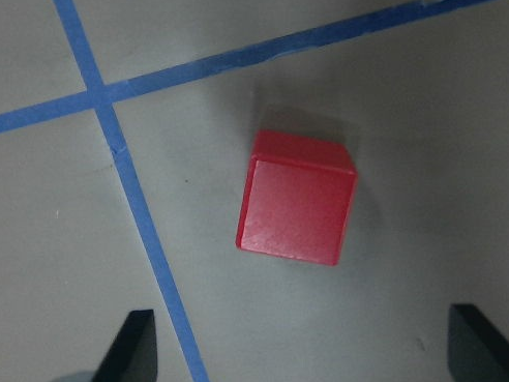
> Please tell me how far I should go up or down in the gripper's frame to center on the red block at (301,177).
37 millimeters up
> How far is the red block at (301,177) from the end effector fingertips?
68 millimeters
